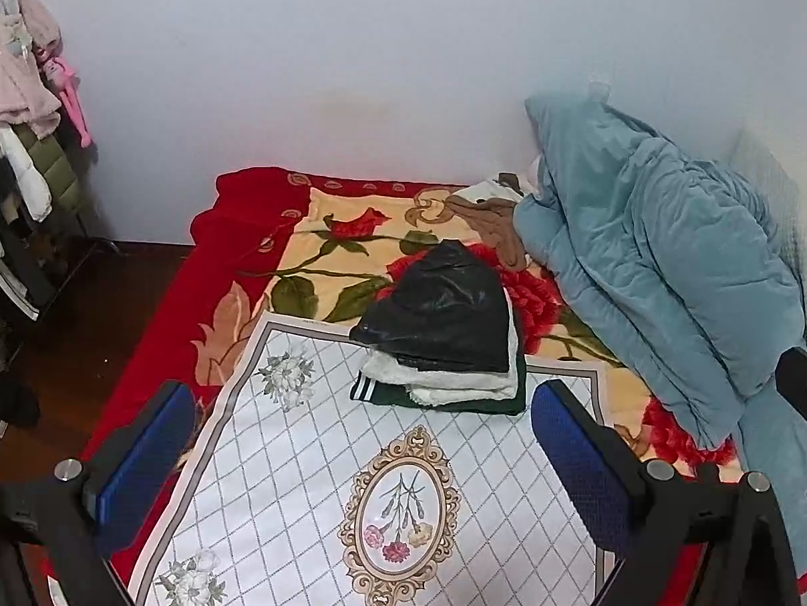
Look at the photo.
Can I get the width of the black garment located at [444, 317]?
Approximately 26.7 centimeters.
How far back from the lens is the loaded clothes rack located at [95, 241]?
Approximately 175.9 centimeters.
Could you tell me how far apart the loaded clothes rack located at [95, 241] and the blue quilt located at [656, 241] really are?
Approximately 224.4 centimeters.
